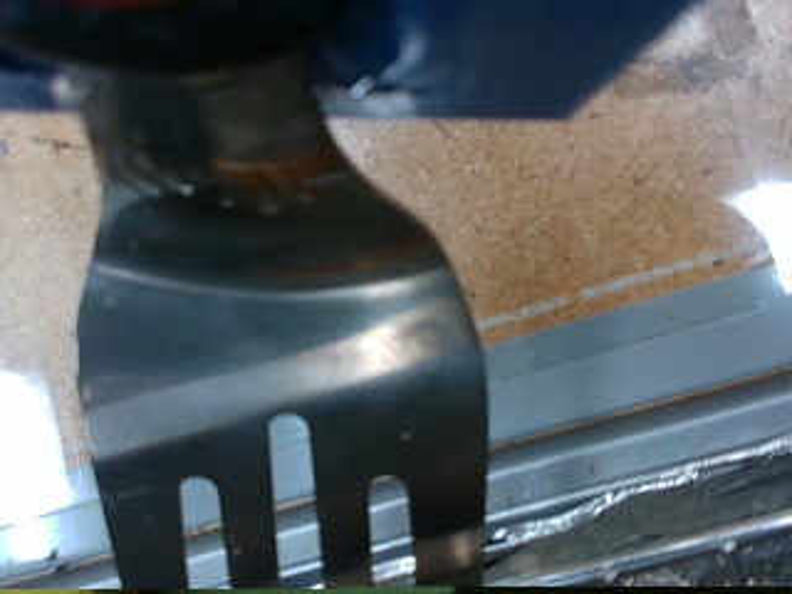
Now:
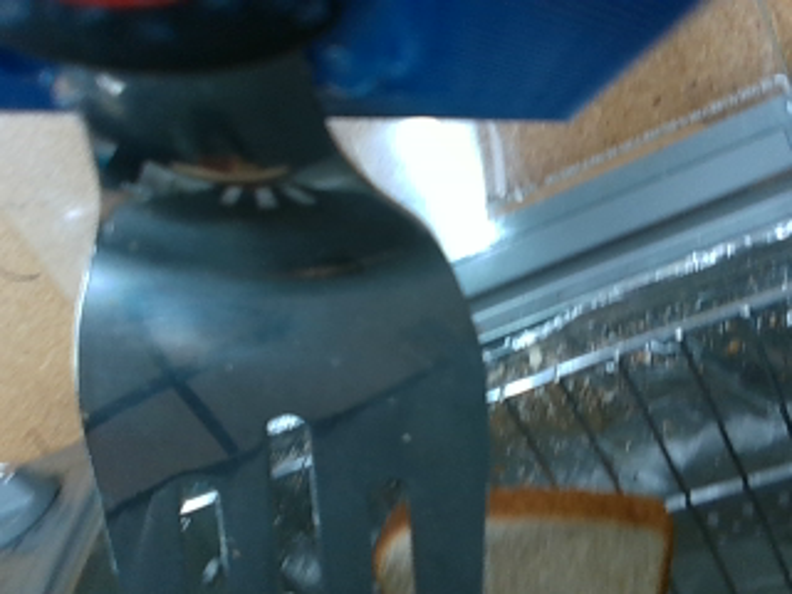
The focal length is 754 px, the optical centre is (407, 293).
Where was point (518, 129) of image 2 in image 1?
[533, 271]
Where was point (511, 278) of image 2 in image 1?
[512, 437]
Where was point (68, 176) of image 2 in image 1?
out of view
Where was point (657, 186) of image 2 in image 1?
[751, 325]
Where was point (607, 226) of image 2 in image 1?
[672, 375]
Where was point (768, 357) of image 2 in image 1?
out of view
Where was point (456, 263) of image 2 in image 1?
hidden
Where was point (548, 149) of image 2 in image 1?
[569, 304]
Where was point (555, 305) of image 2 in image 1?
[584, 484]
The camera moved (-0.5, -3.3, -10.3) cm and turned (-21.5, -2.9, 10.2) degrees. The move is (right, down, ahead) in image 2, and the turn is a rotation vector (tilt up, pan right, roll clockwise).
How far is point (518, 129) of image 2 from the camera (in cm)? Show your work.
Same point in image 1: (533, 271)
Lens distortion: small
Corrected for the turn = (533, 271) rotated by (21.5, 2.9, -10.2) degrees = (553, -59)
Shift in y = -59 − 129 = -188 px
Pixels from centre = -59 − 293 = -352 px
Depth = (focal length × move down − pixels from centre × move ahead) ÷ shift = (754 × (-3.3) − (-352) × (-10.3)) ÷ (-188) = (-2488.2 − 3625.6) ÷ (-188) = -6113.8 ÷ (-188) = 32.5 cm
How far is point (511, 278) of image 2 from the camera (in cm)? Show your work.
Same point in image 1: (512, 437)
Lens distortion: small
Corrected for the turn = (512, 437) rotated by (21.5, 2.9, -10.2) degrees = (551, 127)
Shift in y = 127 − 278 = -151 px
Pixels from centre = 127 − 293 = -166 px
Depth = (focal length × move down − pixels from centre × move ahead) ÷ shift = (754 × (-3.3) − (-166) × (-10.3)) ÷ (-151) = (-2488.2 − 1709.8) ÷ (-151) = -4198 ÷ (-151) = 27.8 cm
